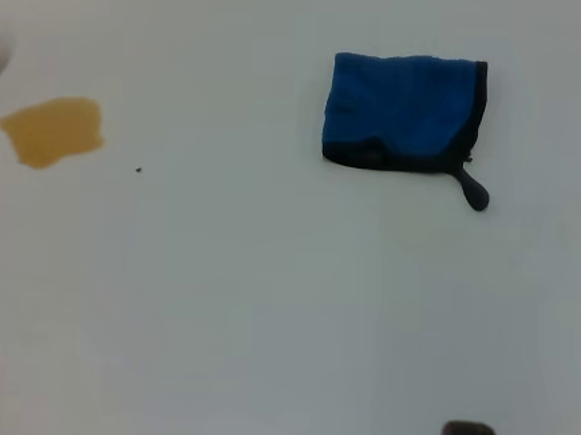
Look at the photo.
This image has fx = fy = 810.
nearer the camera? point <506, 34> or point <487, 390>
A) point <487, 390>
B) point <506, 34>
A)
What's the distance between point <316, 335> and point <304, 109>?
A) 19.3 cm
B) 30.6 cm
A)
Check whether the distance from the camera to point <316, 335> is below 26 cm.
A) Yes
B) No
B)
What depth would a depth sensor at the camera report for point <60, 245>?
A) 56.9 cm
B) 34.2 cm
A)
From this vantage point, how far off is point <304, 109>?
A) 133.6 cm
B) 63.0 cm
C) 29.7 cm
B)
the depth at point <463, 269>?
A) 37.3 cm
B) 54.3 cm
B)
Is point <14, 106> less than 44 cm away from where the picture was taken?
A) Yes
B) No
B)
